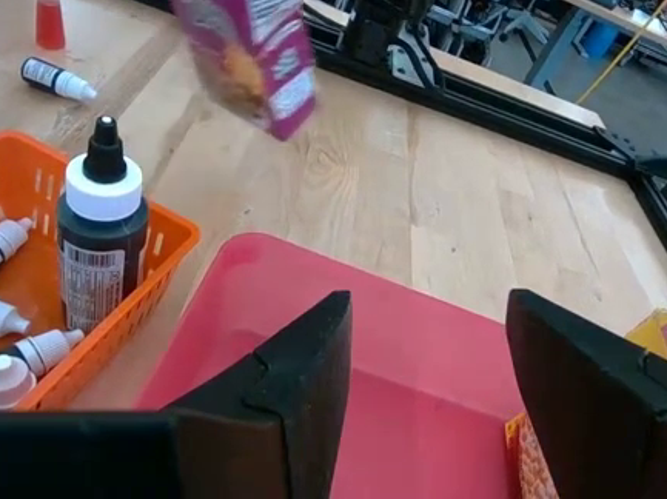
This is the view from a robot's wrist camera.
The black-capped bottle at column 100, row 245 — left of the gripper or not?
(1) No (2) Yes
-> (2)
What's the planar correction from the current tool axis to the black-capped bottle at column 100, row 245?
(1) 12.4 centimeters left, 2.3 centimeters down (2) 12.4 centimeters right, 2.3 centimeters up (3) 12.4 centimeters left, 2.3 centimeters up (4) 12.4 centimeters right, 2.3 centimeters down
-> (1)
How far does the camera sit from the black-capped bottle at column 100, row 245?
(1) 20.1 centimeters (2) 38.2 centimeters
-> (1)
